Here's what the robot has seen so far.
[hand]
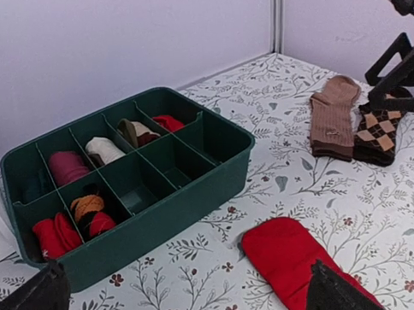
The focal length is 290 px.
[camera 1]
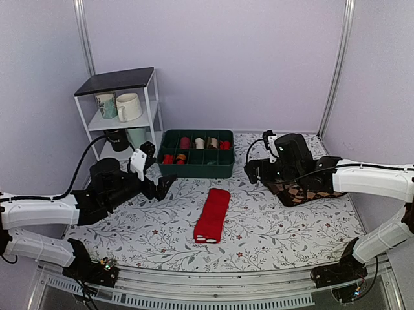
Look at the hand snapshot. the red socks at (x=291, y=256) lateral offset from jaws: right 119 mm
